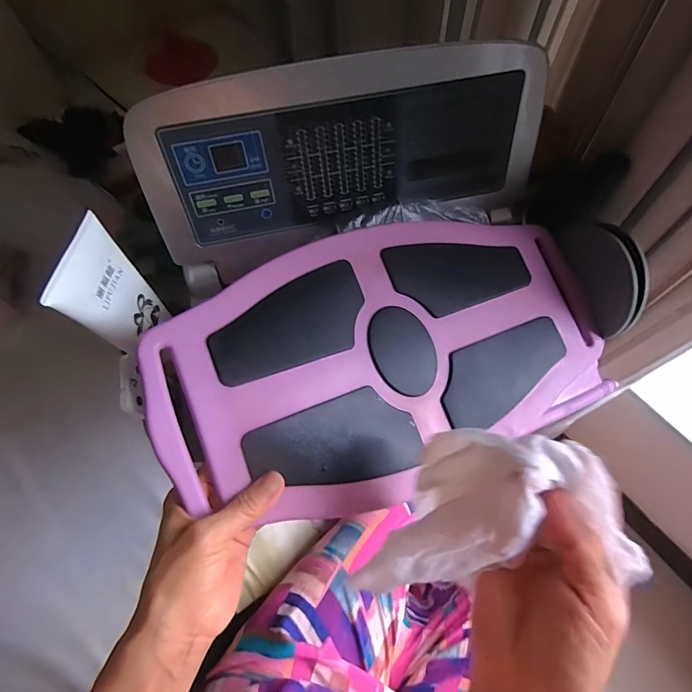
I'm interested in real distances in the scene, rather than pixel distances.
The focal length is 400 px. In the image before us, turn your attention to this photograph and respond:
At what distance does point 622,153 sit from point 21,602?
2.859 feet

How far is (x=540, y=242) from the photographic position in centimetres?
39.7

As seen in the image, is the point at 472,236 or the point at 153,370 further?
the point at 472,236

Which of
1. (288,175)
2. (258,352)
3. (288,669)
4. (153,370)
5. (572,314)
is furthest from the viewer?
(288,669)

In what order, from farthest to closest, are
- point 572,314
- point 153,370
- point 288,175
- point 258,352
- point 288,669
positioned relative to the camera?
point 288,669 > point 572,314 > point 288,175 > point 258,352 > point 153,370

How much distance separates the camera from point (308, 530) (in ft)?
1.873

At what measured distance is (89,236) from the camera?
0.962ft

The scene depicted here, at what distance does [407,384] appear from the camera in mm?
333

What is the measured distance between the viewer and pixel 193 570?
0.231 meters

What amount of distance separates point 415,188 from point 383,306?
12.3 centimetres

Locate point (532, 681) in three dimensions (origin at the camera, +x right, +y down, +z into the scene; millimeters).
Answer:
(91, 164, 197)

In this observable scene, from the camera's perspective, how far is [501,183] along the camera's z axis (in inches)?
15.44

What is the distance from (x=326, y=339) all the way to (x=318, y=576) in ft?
1.110

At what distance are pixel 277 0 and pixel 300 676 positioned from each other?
3.409ft

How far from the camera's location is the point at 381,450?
31.7cm

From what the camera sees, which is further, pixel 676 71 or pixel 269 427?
pixel 676 71

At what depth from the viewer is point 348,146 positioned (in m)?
0.341

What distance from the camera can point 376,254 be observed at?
353 millimetres

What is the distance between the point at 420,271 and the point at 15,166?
0.811 meters

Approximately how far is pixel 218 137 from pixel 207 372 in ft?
0.608

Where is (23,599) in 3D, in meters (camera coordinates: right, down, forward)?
(-0.422, 0.331, 0.528)

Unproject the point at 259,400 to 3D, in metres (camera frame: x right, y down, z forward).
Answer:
(-0.062, 0.039, 0.287)

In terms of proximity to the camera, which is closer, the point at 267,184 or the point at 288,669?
the point at 267,184
